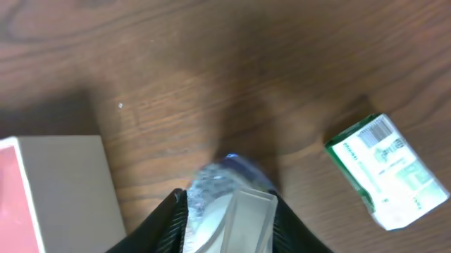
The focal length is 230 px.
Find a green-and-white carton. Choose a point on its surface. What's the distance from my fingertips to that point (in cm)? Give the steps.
Where the fingertips would meet: at (222, 209), depth ≈ 9.5 cm
Green-and-white carton: at (387, 172), depth ≈ 19.0 cm
Ahead = object depth − fingertip depth = 19.0 − 9.5 = 9.5 cm
Right of the fingertips ≈ 13.9 cm
Down from the fingertips ≈ 0.5 cm
Straight-line distance = √(ahead² + right² + down²) = √(9.5² + 13.9² + 0.5²) = 16.8 cm
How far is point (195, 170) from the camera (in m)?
0.236
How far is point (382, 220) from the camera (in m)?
0.192
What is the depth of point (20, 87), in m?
0.260
